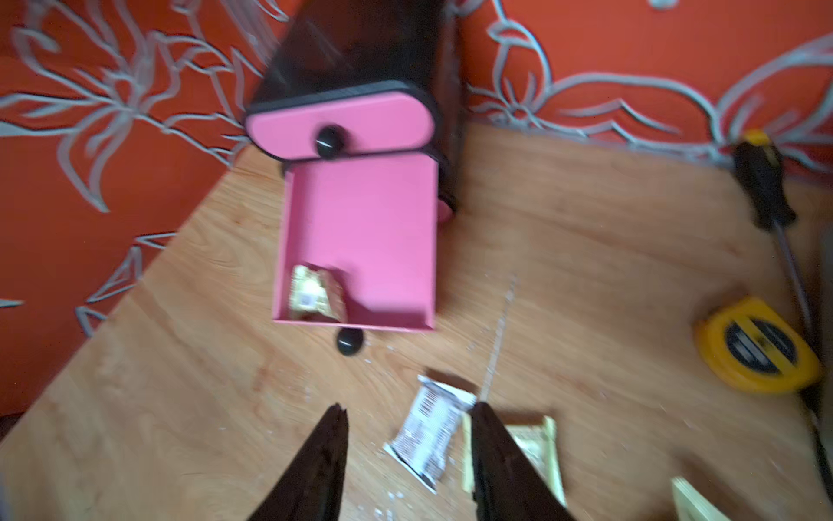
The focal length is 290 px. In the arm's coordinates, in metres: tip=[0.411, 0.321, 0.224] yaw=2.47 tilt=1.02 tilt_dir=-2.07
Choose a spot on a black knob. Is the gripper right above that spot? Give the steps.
Black knob: pixel (331, 136)
Spot straight below the gripper: (468, 432)
Gap right in the image ≈ -0.082 m
Gap up in the image ≈ 0.204 m
Image right, in the arm's axes = (cos(yaw), sin(yaw)) = (cos(2.47), sin(2.47)) = (-0.783, 0.622)
Image up, in the arm's axes = (-sin(yaw), cos(yaw)) = (-0.622, -0.783)
Move = gap right × image right + gap up × image up = -0.082 × (-0.783, 0.622) + 0.204 × (-0.622, -0.783) = (-0.063, -0.211) m
Goal = tip + move = (0.411, 0.321) + (-0.063, -0.211) = (0.348, 0.110) m
Length of the move = √((-0.063)² + (-0.211)²) = 0.220 m
Lined up (within 0.02 m)? 0.220 ≥ 0.02, so no
